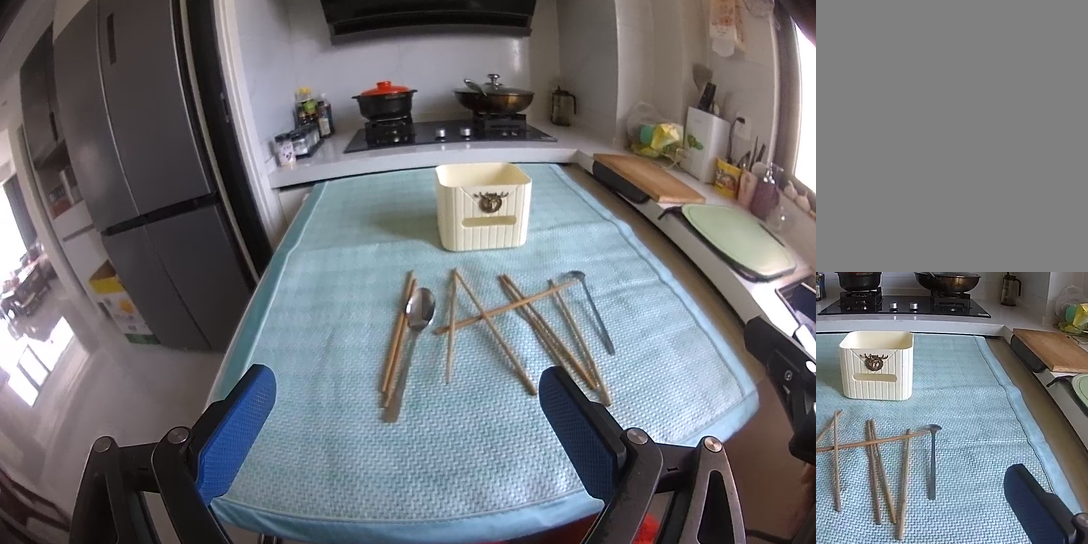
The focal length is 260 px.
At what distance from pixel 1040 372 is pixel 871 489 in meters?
0.542

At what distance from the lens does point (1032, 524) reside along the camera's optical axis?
0.306 feet

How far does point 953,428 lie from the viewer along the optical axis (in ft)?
1.743

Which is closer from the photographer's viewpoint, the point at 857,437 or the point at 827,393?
the point at 857,437

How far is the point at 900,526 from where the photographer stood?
0.322 m

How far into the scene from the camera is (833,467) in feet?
1.266

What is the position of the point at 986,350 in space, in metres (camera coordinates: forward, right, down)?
(0.903, 0.124, -0.200)

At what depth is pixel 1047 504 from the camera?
0.088 m

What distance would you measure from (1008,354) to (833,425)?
2.136 ft

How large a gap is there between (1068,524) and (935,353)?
0.807m

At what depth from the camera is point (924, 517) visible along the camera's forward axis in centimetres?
34.9

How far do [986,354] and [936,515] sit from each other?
0.635 m

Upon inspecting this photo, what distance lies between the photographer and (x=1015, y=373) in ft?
2.547

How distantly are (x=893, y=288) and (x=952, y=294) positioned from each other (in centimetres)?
45.5

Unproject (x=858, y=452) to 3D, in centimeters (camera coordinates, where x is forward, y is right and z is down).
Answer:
(43.2, -16.2, 8.0)

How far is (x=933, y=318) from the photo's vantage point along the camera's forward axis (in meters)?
0.994

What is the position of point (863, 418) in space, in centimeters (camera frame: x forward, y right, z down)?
(51.7, -18.3, 2.3)

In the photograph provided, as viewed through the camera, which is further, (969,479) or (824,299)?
(824,299)

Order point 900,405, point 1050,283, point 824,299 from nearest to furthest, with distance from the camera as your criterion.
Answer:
1. point 900,405
2. point 1050,283
3. point 824,299

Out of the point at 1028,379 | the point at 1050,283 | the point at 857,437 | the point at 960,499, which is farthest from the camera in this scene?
the point at 1050,283

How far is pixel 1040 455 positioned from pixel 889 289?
1326mm

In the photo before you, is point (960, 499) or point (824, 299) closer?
point (960, 499)

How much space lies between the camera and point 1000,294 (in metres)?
1.487
